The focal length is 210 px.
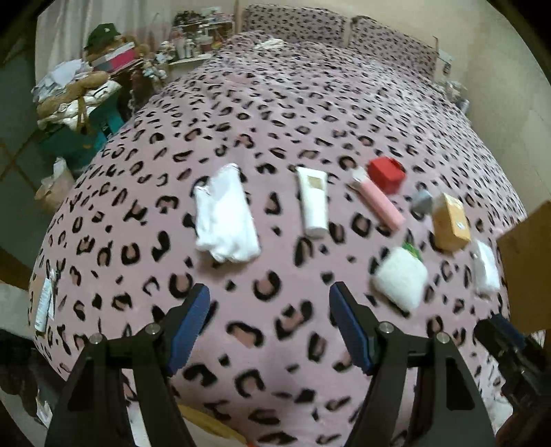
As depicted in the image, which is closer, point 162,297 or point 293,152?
point 162,297

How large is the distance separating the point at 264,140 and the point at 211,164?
0.103m

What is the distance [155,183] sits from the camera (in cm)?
29.9

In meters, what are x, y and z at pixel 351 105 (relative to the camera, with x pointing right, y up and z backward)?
(0.210, 0.322, -0.448)

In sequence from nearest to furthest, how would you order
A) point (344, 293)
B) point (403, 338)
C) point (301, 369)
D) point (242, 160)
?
point (403, 338) < point (344, 293) < point (301, 369) < point (242, 160)

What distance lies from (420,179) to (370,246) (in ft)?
0.660

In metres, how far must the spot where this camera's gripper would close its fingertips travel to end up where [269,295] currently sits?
0.108

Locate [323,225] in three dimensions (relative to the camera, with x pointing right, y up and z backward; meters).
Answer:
(0.065, 0.005, -0.249)

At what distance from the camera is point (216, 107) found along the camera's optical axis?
41.5 centimetres

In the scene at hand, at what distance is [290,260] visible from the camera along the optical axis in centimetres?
24.9

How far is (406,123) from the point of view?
1.420 feet

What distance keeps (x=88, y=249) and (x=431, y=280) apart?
51.9 cm

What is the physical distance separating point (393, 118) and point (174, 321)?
0.619 m

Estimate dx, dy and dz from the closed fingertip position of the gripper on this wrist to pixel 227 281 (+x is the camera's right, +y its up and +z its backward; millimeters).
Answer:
(-49, -25, -107)

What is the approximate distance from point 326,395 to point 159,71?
1735 millimetres

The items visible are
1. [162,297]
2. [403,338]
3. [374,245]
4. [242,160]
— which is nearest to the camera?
[403,338]

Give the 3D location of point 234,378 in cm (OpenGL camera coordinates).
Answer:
(-3.9, -16.2, -18.8)

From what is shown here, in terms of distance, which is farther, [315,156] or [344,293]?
[315,156]

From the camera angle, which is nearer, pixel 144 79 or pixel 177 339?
pixel 177 339

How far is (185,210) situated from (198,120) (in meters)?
0.232

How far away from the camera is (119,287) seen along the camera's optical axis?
8.77 inches

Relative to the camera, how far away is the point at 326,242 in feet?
0.852

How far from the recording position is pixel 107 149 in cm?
36.2

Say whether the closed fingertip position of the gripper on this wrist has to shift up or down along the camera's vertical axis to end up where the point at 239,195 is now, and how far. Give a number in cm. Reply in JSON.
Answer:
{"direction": "up", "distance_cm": 7.4}

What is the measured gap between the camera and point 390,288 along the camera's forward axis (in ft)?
0.677

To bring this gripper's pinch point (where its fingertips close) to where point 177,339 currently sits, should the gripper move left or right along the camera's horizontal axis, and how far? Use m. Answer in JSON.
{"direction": "left", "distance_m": 0.036}

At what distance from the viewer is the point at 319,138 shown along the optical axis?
1.187 ft
